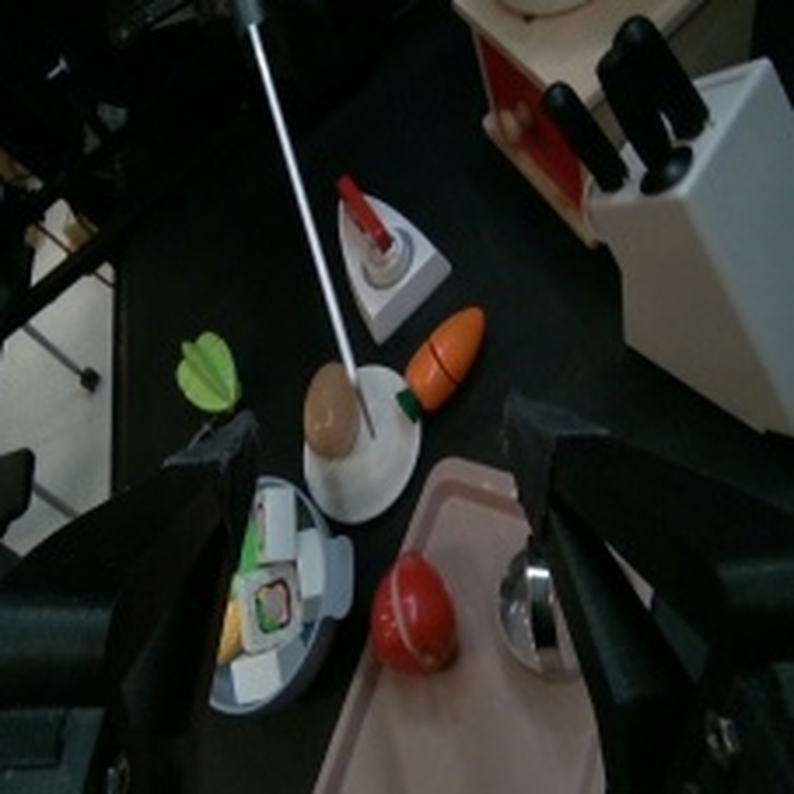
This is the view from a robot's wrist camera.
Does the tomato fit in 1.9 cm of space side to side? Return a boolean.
false
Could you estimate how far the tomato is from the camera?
approx. 32.2 cm
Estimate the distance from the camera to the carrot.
approx. 40.1 cm
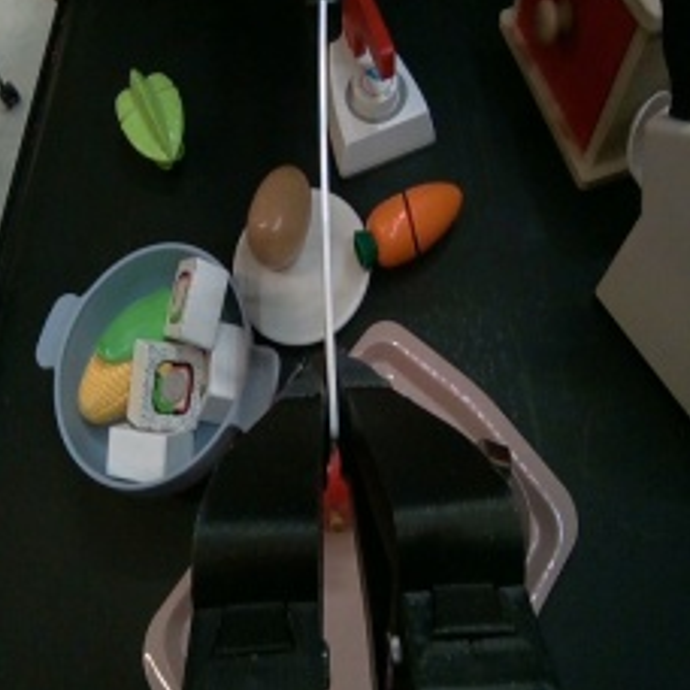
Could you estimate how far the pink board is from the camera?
approx. 29.1 cm
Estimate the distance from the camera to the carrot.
approx. 31.9 cm
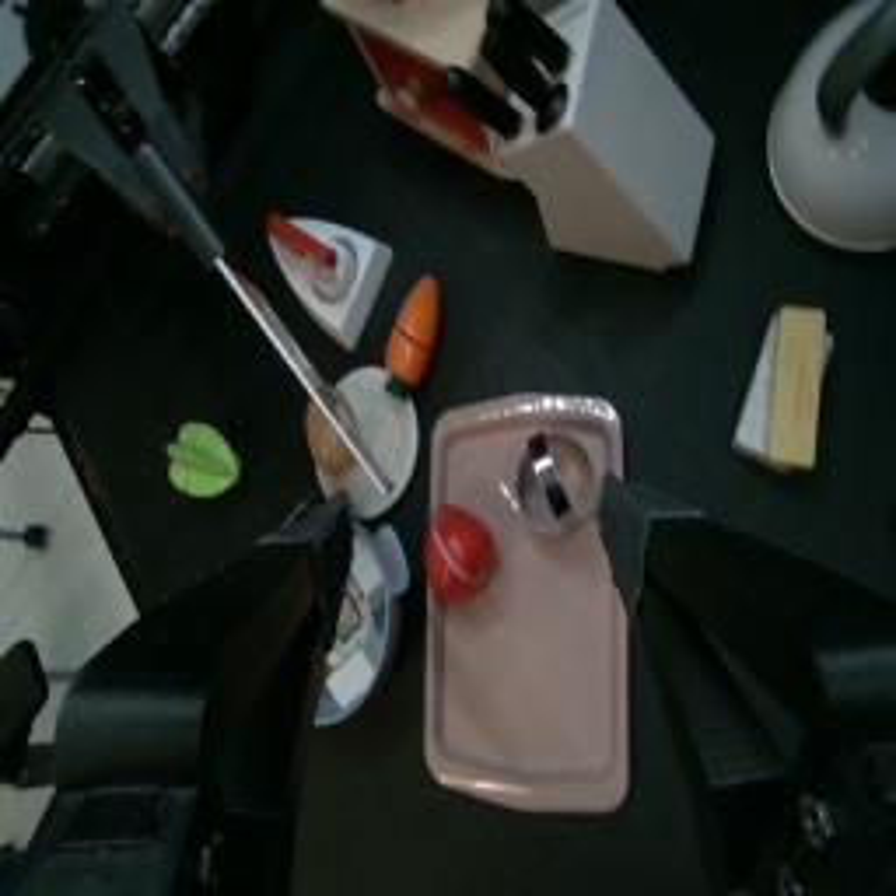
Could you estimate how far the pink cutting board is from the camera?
approx. 40.2 cm
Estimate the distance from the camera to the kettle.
approx. 31.0 cm
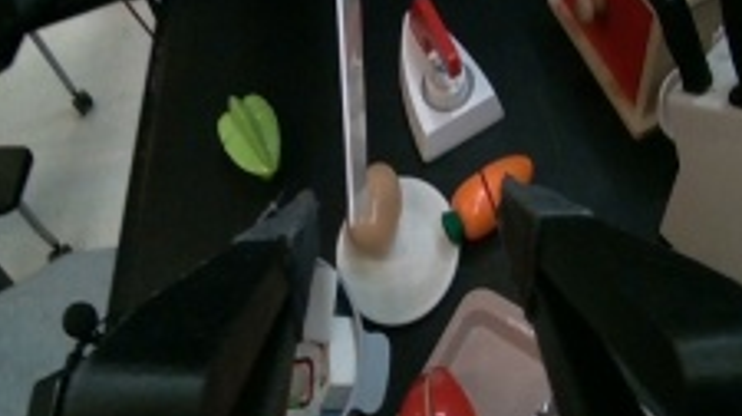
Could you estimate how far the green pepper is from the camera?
approx. 47.1 cm
